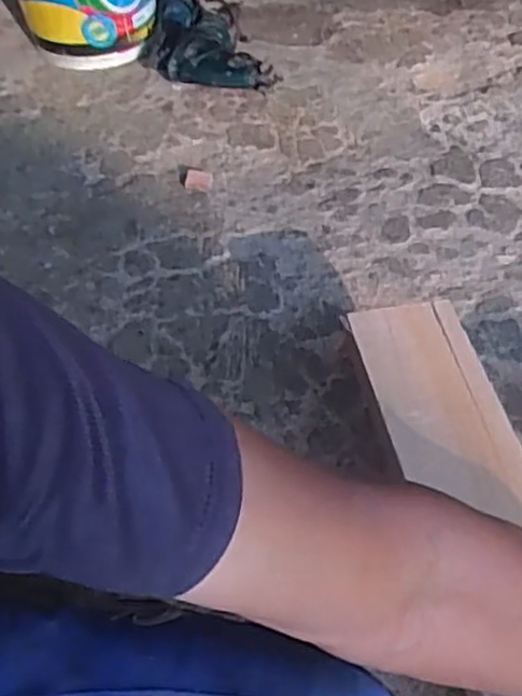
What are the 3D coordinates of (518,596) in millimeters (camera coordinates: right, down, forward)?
(122, 117, 346)

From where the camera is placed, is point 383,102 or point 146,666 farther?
point 383,102

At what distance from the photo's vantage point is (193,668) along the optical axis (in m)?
0.433

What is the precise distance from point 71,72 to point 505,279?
3.283ft

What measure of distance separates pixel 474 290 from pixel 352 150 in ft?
1.368

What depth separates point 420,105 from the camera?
1430 millimetres

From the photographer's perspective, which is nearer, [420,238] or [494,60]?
[420,238]

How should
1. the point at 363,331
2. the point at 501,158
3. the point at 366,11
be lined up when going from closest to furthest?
the point at 363,331, the point at 501,158, the point at 366,11

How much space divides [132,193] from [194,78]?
342 millimetres

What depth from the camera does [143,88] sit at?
1.508 meters

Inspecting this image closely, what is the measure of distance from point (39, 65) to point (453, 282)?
1030mm

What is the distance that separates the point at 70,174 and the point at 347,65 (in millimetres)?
614

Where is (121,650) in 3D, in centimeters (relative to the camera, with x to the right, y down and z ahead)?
(-8.1, 17.7, 45.1)

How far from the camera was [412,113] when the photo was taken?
1.412 meters

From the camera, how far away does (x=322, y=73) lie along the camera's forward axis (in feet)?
4.960

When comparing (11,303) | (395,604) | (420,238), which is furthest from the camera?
(420,238)

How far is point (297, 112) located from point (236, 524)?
1.254 m

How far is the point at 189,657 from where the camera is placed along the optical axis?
1.441 feet

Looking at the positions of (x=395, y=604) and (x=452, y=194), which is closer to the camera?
(x=395, y=604)

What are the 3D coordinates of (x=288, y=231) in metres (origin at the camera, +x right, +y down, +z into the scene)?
(0.046, -0.189, 1.197)

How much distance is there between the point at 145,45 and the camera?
1535mm

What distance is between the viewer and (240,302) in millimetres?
1086

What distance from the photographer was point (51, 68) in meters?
1.581
